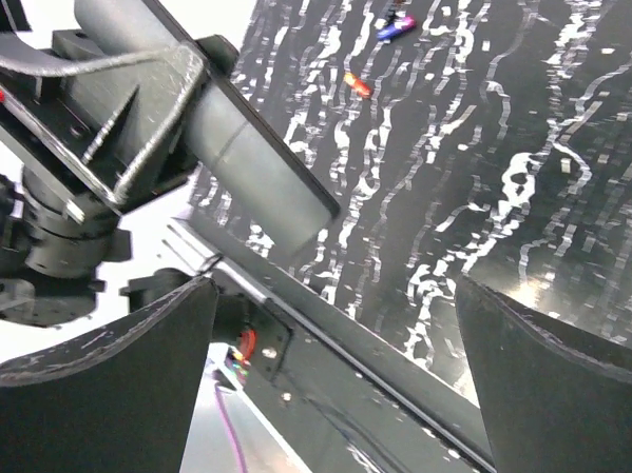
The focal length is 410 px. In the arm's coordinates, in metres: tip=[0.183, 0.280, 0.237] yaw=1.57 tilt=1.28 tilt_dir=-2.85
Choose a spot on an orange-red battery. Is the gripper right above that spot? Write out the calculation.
Orange-red battery: at (352, 81)
Spot straight below the gripper: (551, 323)
Gap right in the image ≈ -0.165 m
Gap up in the image ≈ 0.282 m
Image right, in the arm's axes = (cos(yaw), sin(yaw)) = (cos(1.57), sin(1.57)) = (0.001, 1.000)
Image up, in the arm's axes = (-sin(yaw), cos(yaw)) = (-1.000, 0.001)
Move = gap right × image right + gap up × image up = -0.165 × (0.001, 1.000) + 0.282 × (-1.000, 0.001) = (-0.282, -0.165) m
New position = tip + move = (0.183, 0.280) + (-0.282, -0.165) = (-0.099, 0.115) m
Distance to move = √((-0.282)² + (-0.165)²) = 0.327 m
Lined up (within 0.02 m)? 0.327 ≥ 0.02, so no
